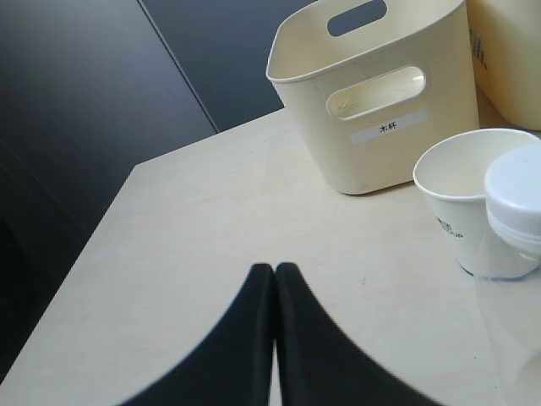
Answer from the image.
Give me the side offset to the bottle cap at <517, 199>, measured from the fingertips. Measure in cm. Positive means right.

10.3

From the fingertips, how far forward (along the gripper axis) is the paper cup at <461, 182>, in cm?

19.2

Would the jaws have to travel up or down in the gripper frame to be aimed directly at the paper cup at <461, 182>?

down

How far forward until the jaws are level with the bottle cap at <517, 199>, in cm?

6.3

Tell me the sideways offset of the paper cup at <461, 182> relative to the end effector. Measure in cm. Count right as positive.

14.1

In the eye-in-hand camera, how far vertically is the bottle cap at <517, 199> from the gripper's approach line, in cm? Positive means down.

-0.4

